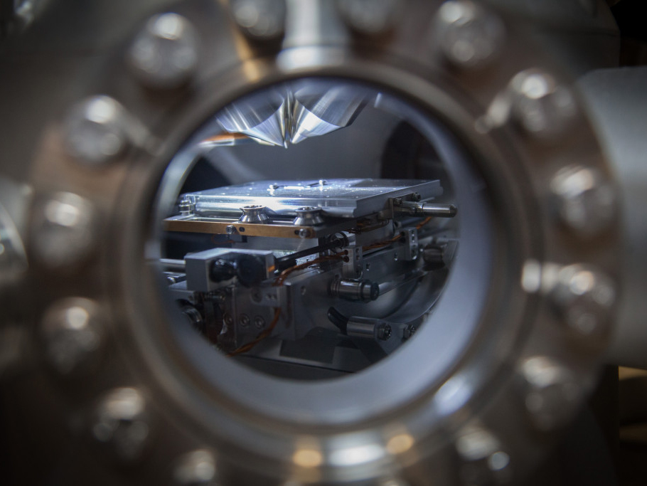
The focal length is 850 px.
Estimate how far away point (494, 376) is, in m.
0.295
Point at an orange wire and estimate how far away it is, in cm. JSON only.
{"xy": [259, 336], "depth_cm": 47.0}
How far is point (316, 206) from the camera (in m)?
0.465
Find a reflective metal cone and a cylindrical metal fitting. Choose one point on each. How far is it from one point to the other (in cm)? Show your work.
Reflective metal cone: pixel (323, 111), depth ≈ 48.3 cm
Cylindrical metal fitting: pixel (355, 289), depth ≈ 48.2 cm
Difference in the image plane ≈ 10.3 cm
Depth difference = 48.3 - 48.2 = 0.1 cm
Straight-line distance = √(difference in the image plane² + depth difference²) = √(10.3² + 0.1²) = 10.3 cm
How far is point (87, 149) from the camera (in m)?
0.287
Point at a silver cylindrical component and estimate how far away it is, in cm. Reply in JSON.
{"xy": [427, 209], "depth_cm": 48.9}
